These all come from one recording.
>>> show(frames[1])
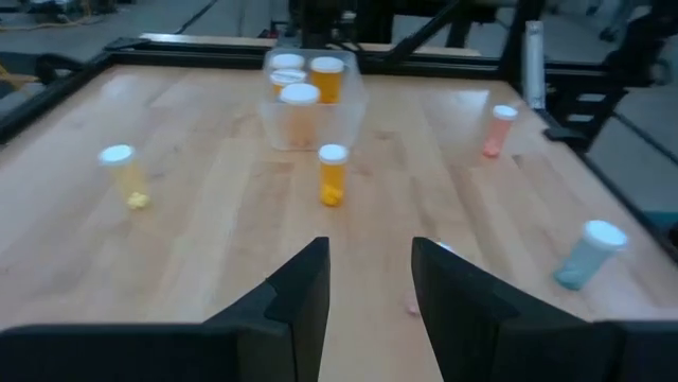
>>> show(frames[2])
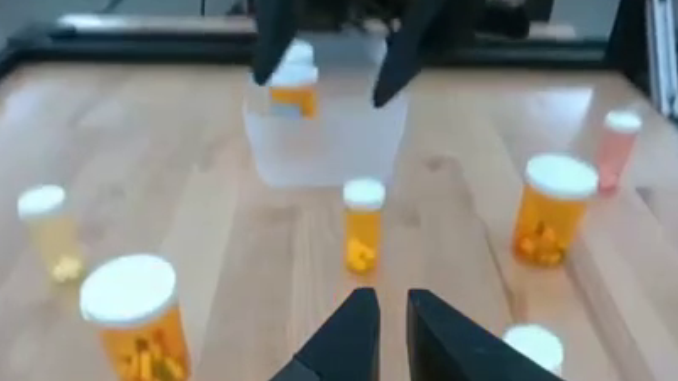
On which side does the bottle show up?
left
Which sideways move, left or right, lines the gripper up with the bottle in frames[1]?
right
